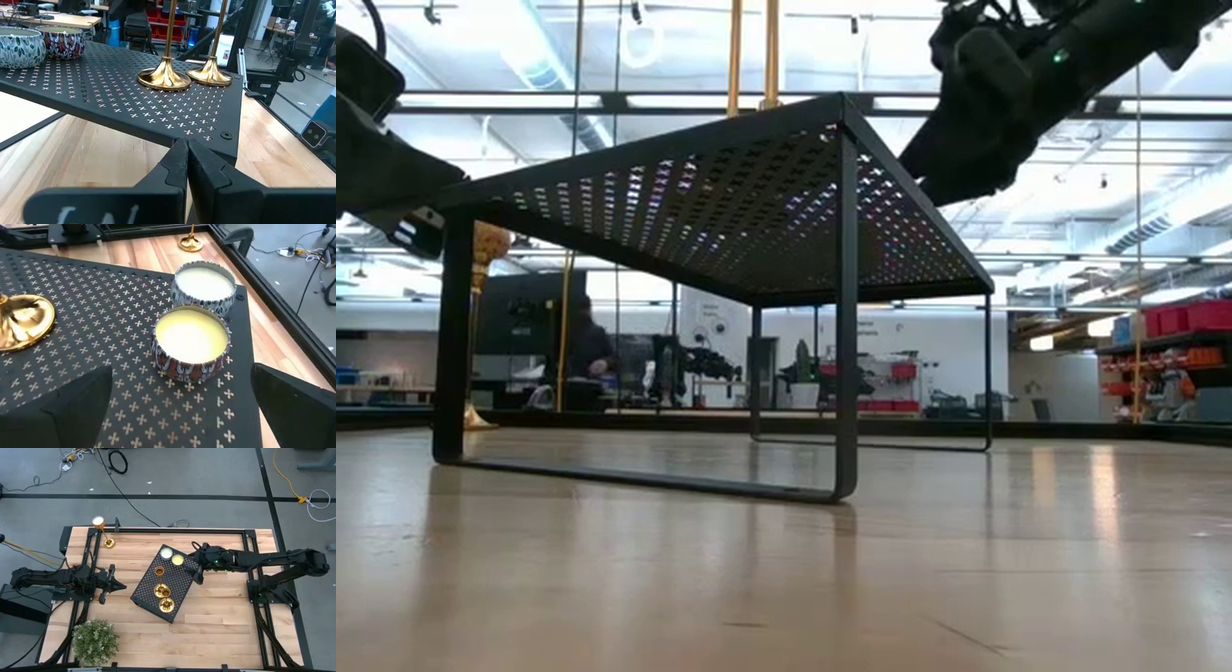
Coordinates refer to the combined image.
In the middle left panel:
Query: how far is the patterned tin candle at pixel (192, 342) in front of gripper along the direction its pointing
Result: 4.1 cm
